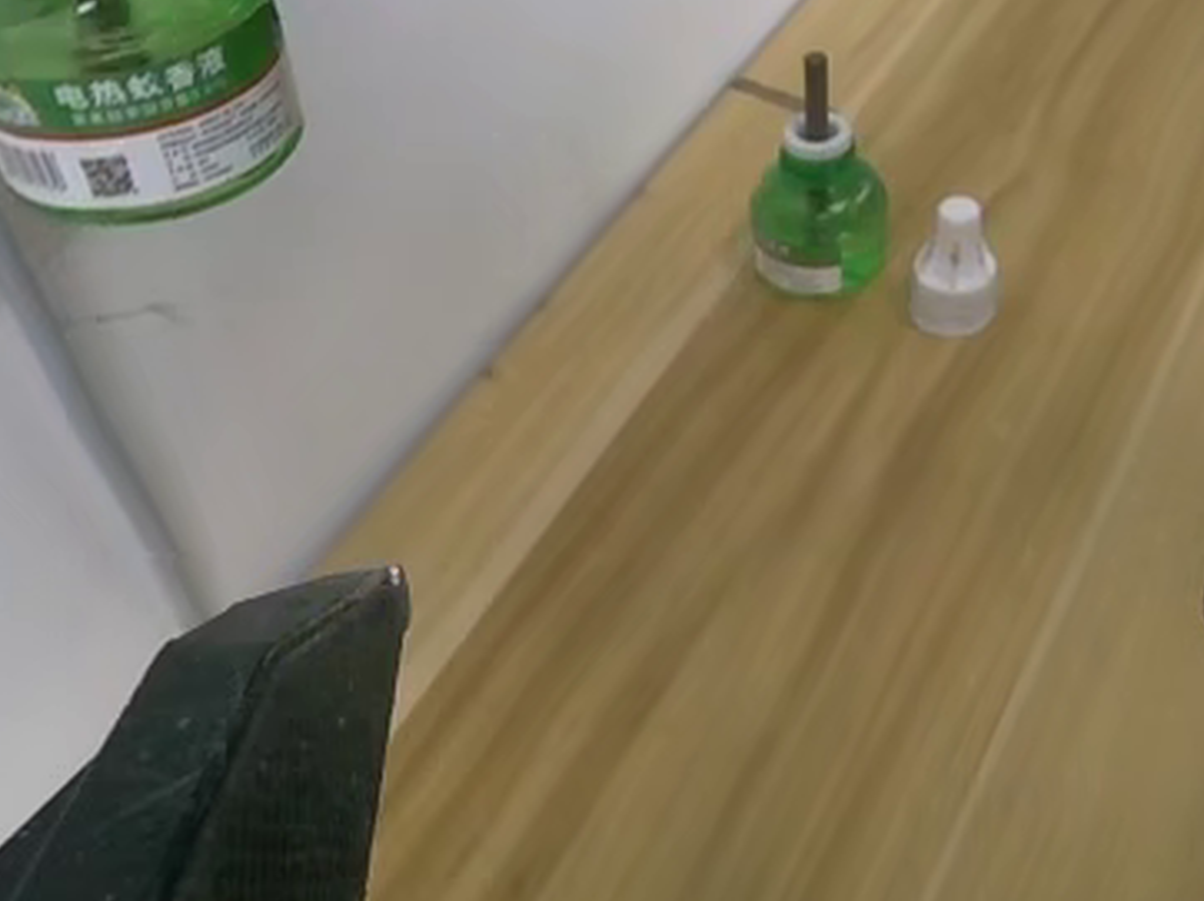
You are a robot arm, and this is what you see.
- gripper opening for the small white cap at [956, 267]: 27 millimetres.
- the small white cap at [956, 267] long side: 43 millimetres.
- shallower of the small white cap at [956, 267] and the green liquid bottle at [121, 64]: The green liquid bottle.
